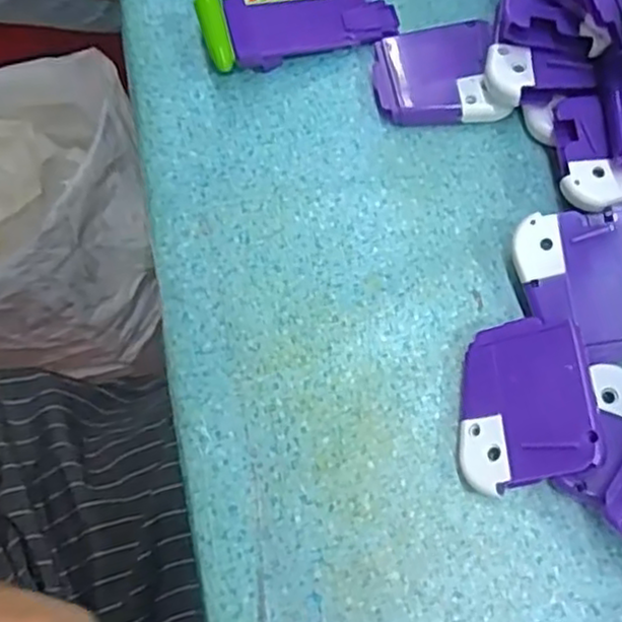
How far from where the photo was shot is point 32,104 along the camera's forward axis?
806 mm

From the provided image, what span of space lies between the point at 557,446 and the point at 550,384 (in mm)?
23

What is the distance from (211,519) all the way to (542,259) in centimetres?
16.1

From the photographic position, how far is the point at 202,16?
0.331m

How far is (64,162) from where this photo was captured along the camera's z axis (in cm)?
84.5

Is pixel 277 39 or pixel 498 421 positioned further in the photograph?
pixel 277 39

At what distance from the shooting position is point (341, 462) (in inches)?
10.70

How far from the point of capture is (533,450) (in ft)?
0.787

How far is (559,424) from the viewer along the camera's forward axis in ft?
0.779

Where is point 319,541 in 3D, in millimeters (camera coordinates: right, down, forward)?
(4, 85, 264)

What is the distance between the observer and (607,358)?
10.27 inches

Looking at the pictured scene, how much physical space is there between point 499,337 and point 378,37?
0.159 meters

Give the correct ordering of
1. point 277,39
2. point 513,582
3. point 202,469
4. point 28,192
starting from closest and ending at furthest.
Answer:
point 513,582 < point 202,469 < point 277,39 < point 28,192

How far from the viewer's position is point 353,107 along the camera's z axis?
32.7 centimetres

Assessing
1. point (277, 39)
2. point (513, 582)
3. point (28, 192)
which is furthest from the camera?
point (28, 192)

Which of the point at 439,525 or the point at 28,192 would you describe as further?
the point at 28,192

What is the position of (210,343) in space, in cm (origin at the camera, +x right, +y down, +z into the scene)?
(-3.9, 1.3, 29.5)

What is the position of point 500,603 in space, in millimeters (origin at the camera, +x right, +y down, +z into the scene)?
(69, 105, 247)

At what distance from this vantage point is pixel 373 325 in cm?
28.8

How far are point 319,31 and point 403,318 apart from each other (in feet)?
0.471

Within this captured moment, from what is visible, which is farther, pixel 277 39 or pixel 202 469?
pixel 277 39

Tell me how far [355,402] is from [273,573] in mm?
69

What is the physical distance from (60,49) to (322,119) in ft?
1.736
